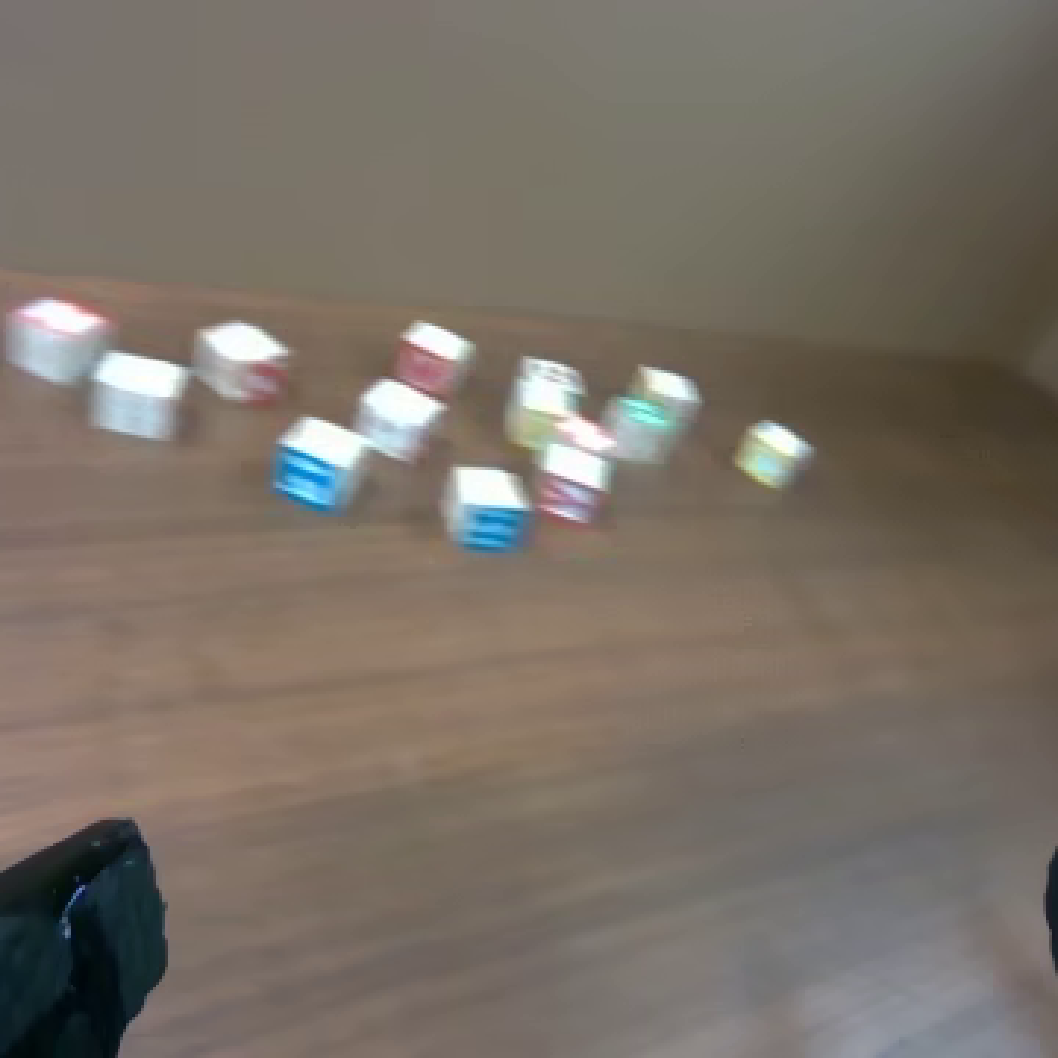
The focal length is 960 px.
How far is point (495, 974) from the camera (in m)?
0.34
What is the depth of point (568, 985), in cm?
34.2
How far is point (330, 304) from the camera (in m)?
0.64
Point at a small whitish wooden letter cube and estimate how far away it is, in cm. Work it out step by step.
Pixel: (136, 380)
Edges: (95, 387), (178, 404)
Size in pixels = √((178 − 95)² + (404 − 387)²) = 85 px
Real size ≈ 3.9 cm
Distance from the camera = focal length × real size ÷ size in pixels = 960 × 3.9 ÷ 85 = 44.0 cm
